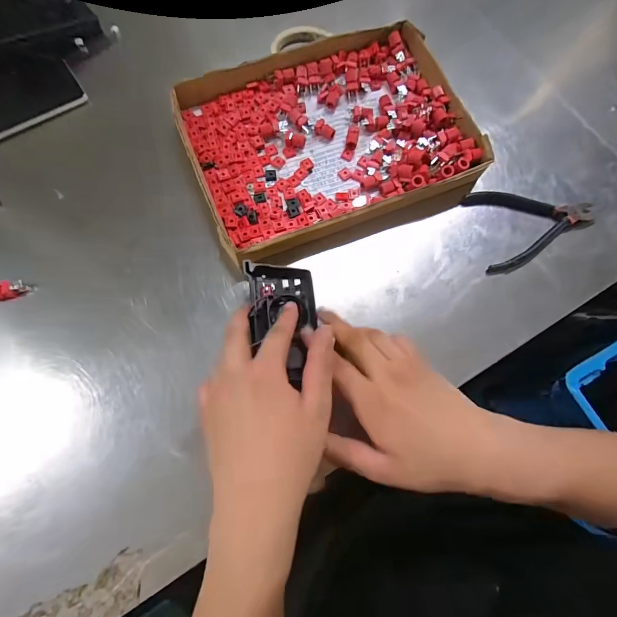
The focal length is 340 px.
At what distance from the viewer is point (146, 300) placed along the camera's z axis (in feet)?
1.182

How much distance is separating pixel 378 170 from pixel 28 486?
0.468m

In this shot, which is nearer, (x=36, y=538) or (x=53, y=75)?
(x=36, y=538)

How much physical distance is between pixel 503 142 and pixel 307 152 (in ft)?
0.833

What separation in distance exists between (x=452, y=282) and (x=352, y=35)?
33.2 cm

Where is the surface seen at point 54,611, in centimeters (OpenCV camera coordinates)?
(-20.9, 25.0, 28.2)

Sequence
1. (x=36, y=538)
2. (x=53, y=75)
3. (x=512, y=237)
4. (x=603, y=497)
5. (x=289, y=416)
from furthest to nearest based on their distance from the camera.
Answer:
1. (x=53, y=75)
2. (x=512, y=237)
3. (x=36, y=538)
4. (x=603, y=497)
5. (x=289, y=416)

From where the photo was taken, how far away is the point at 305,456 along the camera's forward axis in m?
0.232

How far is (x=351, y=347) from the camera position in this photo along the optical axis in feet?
0.971

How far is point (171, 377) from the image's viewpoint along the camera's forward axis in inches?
13.41

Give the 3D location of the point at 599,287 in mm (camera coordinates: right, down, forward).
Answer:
(319, -23, 375)

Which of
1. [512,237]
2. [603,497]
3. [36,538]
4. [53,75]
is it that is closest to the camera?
[603,497]

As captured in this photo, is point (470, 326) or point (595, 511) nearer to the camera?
point (595, 511)

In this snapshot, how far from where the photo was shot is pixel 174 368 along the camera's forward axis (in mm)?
344

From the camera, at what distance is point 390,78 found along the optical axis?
43.5 cm

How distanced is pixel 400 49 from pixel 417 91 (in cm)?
5.7

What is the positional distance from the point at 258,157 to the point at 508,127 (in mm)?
327

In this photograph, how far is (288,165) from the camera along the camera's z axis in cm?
40.7

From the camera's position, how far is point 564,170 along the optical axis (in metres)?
0.417

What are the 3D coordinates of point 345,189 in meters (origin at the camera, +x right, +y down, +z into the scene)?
(0.043, -0.139, 0.401)

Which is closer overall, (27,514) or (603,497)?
(603,497)

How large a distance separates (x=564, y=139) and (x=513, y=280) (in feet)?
0.694

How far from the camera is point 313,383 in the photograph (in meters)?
0.248
